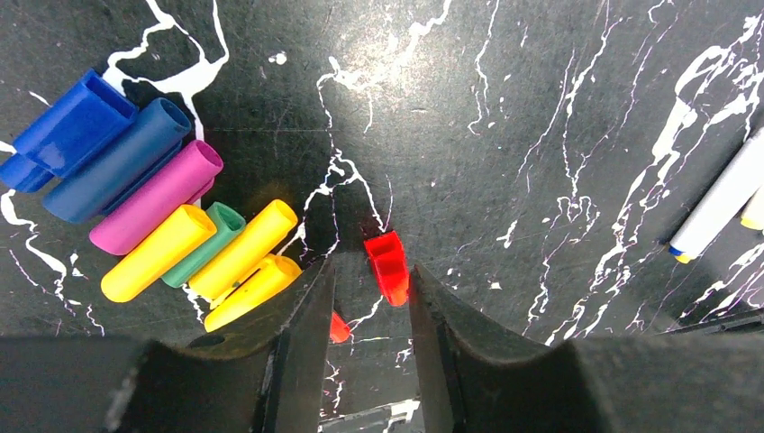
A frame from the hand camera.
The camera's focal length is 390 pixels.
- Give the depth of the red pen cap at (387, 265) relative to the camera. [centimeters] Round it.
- 15 centimeters
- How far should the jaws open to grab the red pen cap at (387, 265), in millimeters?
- 13 millimeters
